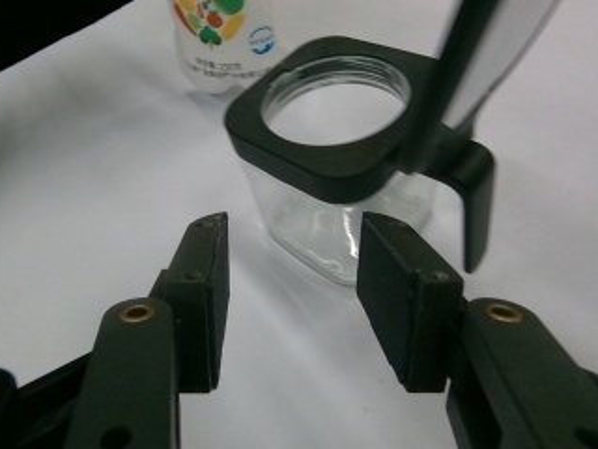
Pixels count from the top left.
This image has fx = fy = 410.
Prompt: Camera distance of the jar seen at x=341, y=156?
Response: 6 in

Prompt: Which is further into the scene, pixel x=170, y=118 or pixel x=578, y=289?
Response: pixel x=170, y=118

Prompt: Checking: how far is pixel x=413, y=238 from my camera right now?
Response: 4 in

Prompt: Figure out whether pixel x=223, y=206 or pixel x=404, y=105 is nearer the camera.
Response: pixel x=404, y=105

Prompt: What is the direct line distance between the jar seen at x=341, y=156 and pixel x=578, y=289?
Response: 5 in

